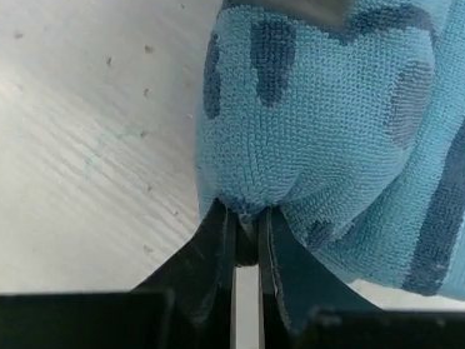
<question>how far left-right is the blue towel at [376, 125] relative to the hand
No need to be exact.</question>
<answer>Right by 33 mm</answer>
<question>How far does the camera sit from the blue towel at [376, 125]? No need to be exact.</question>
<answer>126 mm</answer>
